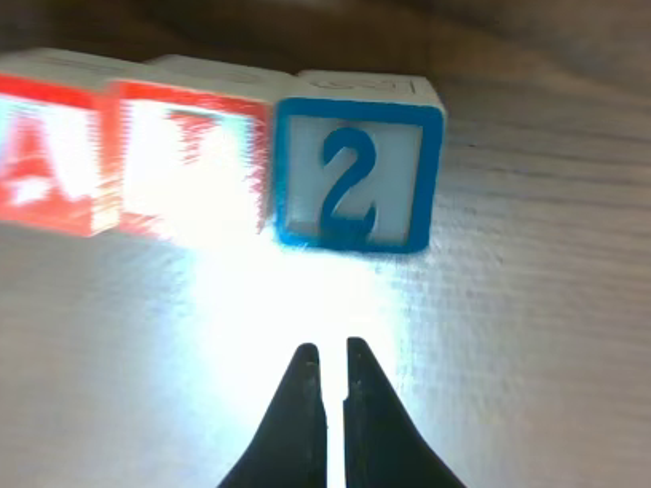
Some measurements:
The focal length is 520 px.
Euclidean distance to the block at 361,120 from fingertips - 0.05 m
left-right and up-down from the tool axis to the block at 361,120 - 0.01 m right and 0.05 m up
